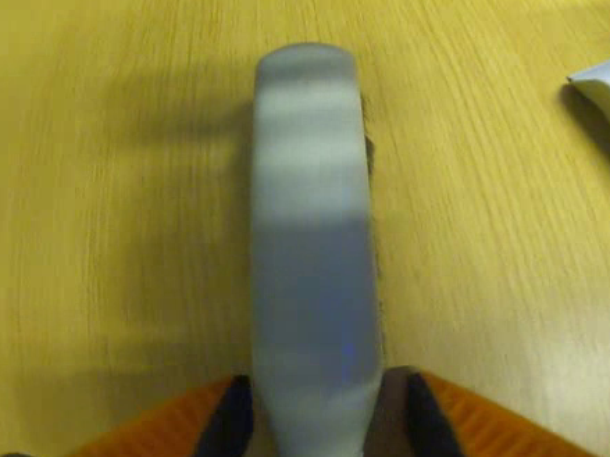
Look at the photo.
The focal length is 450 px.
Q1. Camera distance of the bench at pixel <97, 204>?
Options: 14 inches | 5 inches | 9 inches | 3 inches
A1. 9 inches

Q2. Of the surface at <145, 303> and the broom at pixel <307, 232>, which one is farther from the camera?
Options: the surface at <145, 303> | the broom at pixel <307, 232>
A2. the surface at <145, 303>

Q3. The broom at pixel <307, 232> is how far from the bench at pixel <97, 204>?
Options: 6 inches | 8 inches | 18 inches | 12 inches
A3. 6 inches

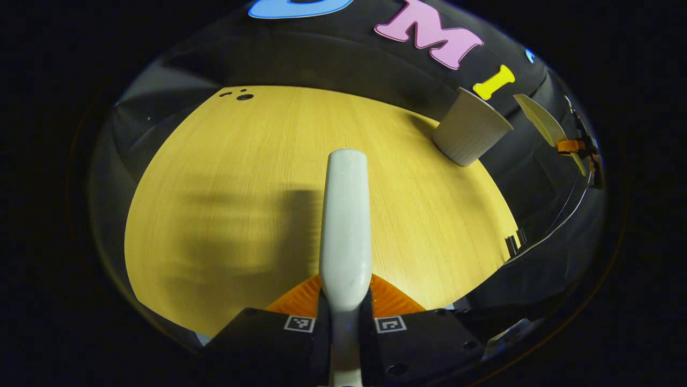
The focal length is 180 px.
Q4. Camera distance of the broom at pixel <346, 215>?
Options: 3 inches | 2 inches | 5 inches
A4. 5 inches

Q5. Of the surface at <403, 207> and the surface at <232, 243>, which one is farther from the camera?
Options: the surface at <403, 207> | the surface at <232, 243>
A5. the surface at <403, 207>

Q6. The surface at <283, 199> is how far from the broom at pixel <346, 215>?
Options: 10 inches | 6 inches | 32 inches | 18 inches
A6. 6 inches

